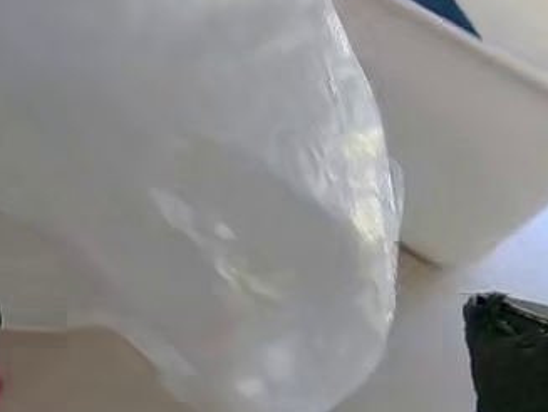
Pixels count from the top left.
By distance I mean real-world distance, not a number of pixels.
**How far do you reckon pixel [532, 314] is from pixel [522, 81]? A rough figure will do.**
About 13cm.

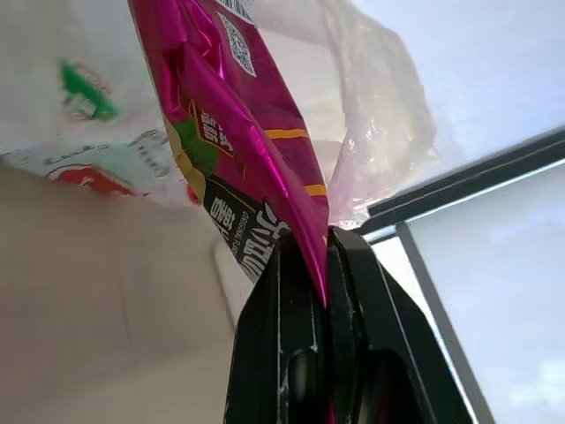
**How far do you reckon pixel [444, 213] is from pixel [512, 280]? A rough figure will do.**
About 19cm.

